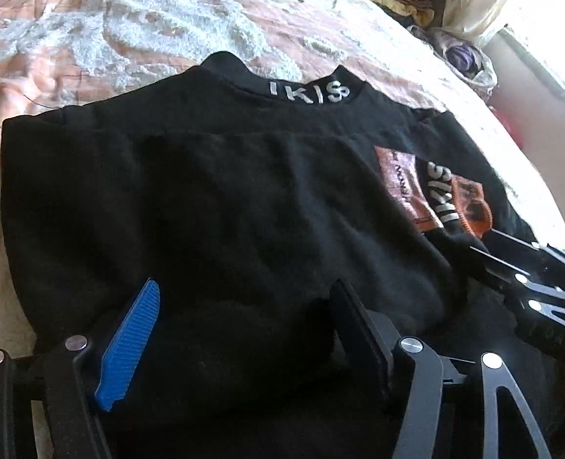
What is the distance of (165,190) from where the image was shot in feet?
0.42

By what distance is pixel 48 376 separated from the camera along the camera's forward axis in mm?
50

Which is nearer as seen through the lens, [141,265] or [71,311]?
[71,311]

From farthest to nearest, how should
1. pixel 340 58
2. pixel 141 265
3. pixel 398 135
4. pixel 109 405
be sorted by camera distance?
pixel 340 58 → pixel 398 135 → pixel 141 265 → pixel 109 405

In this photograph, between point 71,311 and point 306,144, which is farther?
point 306,144

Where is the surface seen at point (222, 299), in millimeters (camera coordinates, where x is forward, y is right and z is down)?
(110, -22, 26)

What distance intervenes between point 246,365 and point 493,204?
0.845 ft

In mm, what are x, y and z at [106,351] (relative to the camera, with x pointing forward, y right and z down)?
(65, -45, 33)

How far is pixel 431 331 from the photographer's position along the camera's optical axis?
0.477 feet

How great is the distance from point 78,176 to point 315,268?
0.373 ft

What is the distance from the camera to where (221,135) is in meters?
0.16

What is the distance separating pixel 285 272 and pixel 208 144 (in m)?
0.08

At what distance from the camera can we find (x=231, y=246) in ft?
0.40

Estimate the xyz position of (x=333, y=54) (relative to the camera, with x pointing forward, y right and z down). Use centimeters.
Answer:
(32.9, 7.0, -21.5)

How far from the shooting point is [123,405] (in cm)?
7.7

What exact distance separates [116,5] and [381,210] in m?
0.38

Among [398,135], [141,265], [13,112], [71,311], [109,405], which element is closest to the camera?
[109,405]

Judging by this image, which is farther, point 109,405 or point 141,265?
point 141,265

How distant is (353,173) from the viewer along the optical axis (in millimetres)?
176

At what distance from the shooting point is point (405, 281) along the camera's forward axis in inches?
5.93

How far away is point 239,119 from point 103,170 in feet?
0.31

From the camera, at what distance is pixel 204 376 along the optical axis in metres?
0.09

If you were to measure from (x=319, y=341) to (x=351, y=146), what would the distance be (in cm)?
12.9
